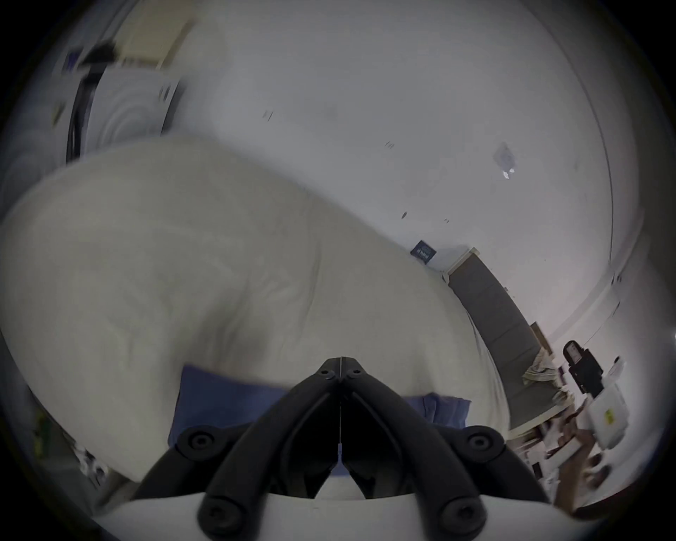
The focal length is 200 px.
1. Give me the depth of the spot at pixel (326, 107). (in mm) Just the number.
806
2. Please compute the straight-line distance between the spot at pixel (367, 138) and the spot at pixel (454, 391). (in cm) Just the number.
119.8
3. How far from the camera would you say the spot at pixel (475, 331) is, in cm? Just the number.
91.0
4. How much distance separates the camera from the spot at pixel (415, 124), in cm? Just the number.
84.7
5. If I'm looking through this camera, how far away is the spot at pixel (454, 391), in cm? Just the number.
52.2
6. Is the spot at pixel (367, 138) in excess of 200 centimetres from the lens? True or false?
False
